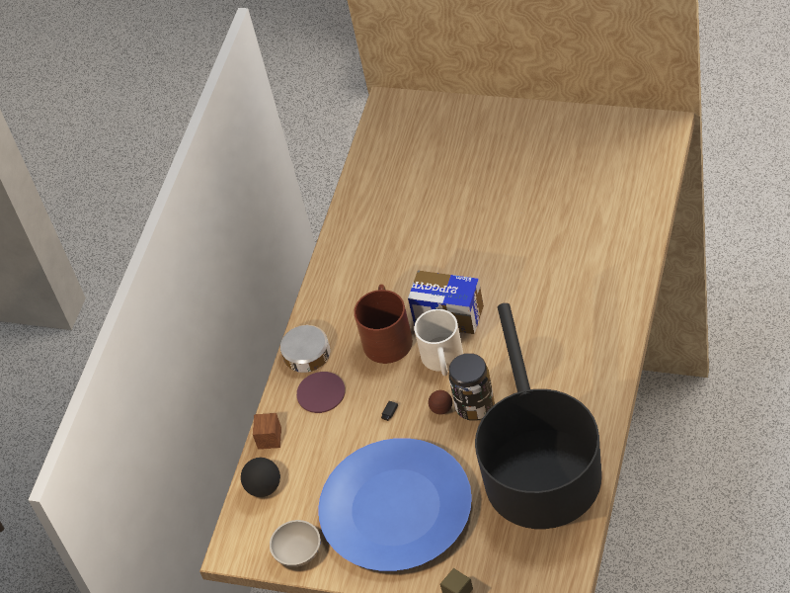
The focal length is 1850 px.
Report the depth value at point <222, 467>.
I'd estimate 3.76 m.
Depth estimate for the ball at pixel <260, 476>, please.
It's about 3.07 m away.
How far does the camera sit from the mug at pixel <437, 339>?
That's 3.26 m.
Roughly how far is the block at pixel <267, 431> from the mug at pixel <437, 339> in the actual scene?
0.35 m or so.
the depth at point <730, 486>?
4.00 m, roughly.
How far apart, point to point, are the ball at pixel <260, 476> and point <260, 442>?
About 0.11 m, straight-line.
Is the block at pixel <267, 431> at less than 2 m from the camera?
no
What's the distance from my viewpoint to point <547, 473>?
It's about 3.06 m away.
